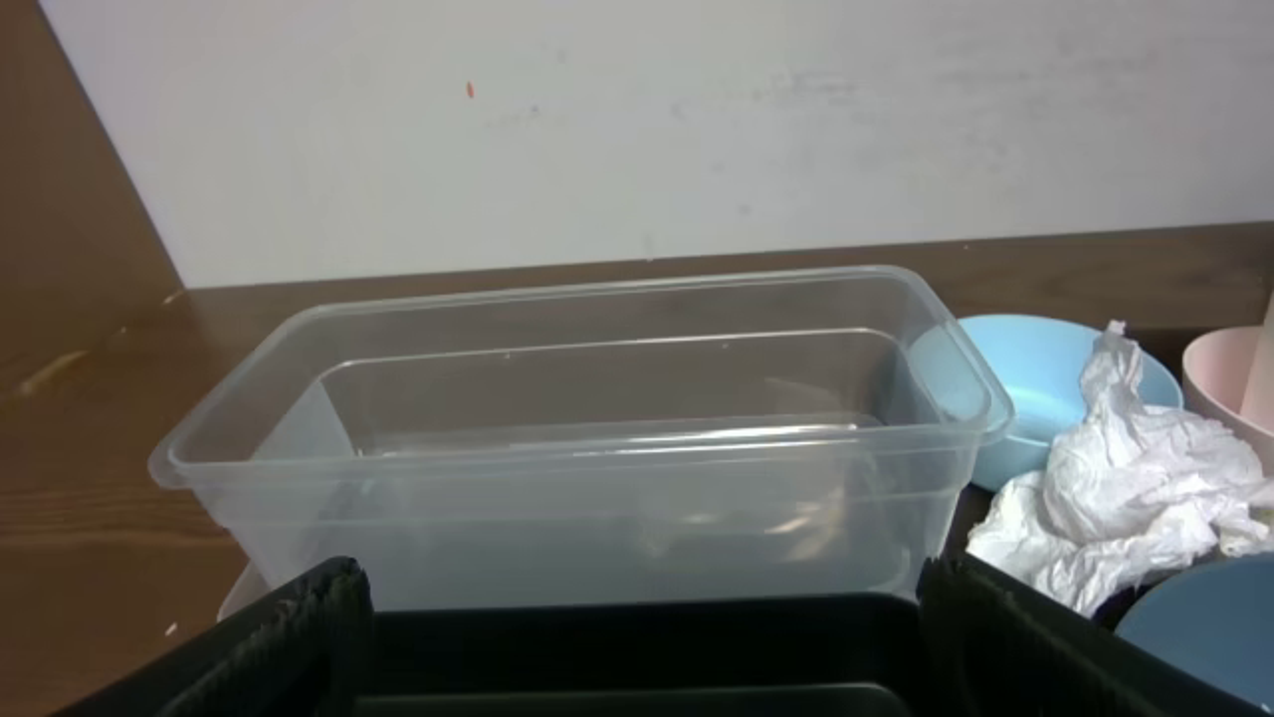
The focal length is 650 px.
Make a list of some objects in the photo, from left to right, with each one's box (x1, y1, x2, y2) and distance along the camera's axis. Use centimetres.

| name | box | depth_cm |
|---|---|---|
| clear plastic container | [151, 267, 1011, 609] | 34.2 |
| black plastic tray | [358, 596, 938, 717] | 24.3 |
| light blue bowl | [959, 315, 1182, 492] | 36.3 |
| crumpled white plastic bag | [967, 323, 1274, 615] | 24.7 |
| pink bowl | [1182, 327, 1274, 474] | 33.2 |

